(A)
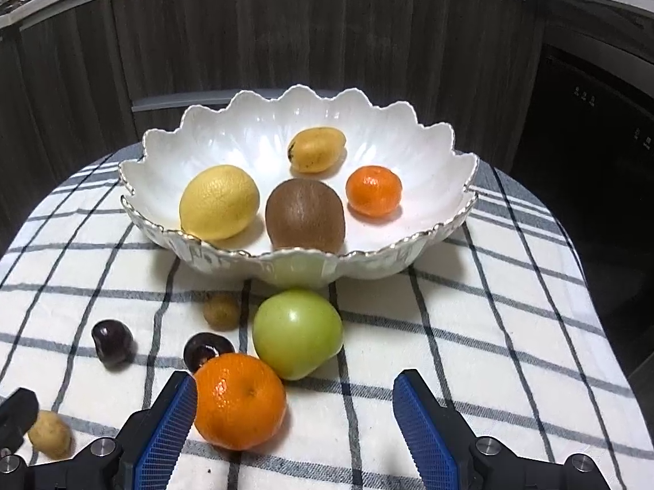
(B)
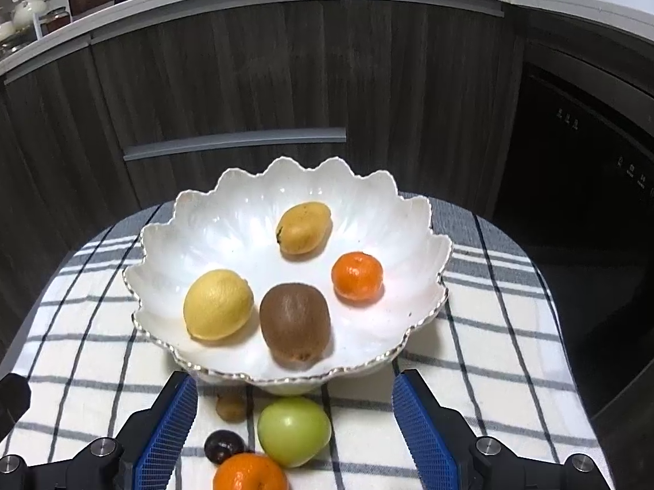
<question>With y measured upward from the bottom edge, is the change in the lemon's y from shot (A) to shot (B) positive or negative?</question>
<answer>Negative.</answer>
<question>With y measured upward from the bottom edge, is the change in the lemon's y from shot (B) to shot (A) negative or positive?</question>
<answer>Positive.</answer>
